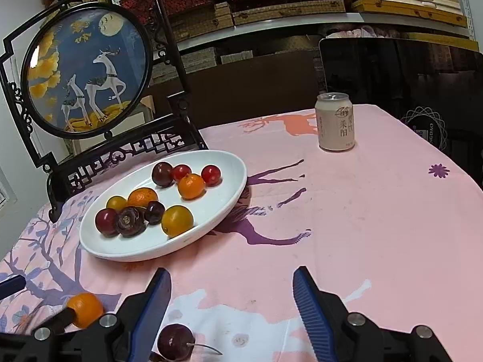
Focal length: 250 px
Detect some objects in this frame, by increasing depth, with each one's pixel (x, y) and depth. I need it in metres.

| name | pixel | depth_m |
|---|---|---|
| orange fruit | [176, 220] | 0.261 |
| dark red cherry | [105, 219] | 0.301 |
| white oval plate | [208, 210] | 0.313 |
| orange fruit | [140, 197] | 0.324 |
| orange fruit | [192, 186] | 0.334 |
| orange fruit | [117, 203] | 0.334 |
| beige drink can | [334, 111] | 0.335 |
| round decorative table screen | [87, 68] | 0.380 |
| patterned storage box | [307, 7] | 0.786 |
| patterned storage box | [205, 20] | 0.886 |

